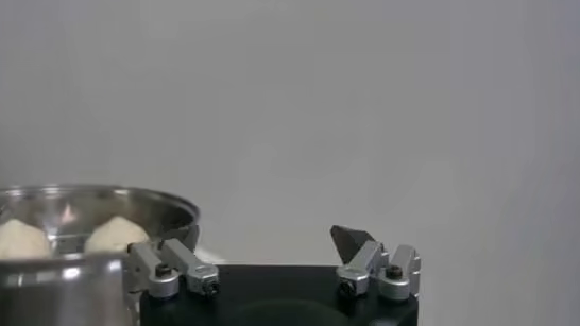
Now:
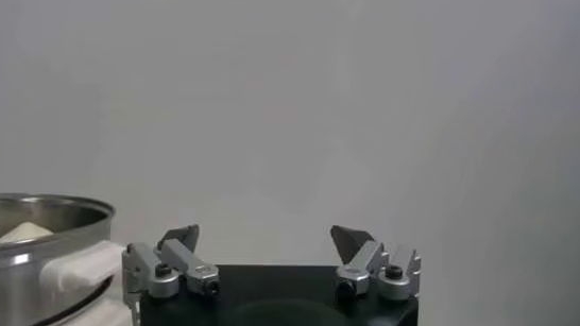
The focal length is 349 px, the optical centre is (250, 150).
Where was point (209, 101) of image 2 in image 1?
[296, 95]
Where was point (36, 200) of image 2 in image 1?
[128, 192]
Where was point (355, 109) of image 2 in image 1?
[468, 108]
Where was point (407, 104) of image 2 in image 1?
[540, 103]
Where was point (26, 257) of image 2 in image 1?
[119, 264]
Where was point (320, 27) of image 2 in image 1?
[428, 11]
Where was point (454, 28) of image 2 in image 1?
out of view
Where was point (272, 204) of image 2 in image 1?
[361, 210]
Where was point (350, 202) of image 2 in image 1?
[455, 215]
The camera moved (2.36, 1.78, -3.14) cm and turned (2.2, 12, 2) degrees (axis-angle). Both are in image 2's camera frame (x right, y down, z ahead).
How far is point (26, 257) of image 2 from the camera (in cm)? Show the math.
Match in image 1: (119, 264)
Lens distortion: small
Without the rotation = (119, 264) rotated by (-2.2, -12, -2) degrees = (29, 299)
Parallax in y = 299 − 257 = 42 px
Pixels from centre = 299 − 150 = 149 px
Depth = (focal length × move down − pixels from centre × move ahead) ÷ parallax = (349 × 1.78 − 149 × (-3.14)) ÷ 42 = (621.22 − (-467.86)) ÷ 42 = 1089.08 ÷ 42 = 25.9 cm
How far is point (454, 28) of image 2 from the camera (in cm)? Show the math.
Match in image 1: out of view, so can't triangulate
Estimated depth ≈ 53.0 cm
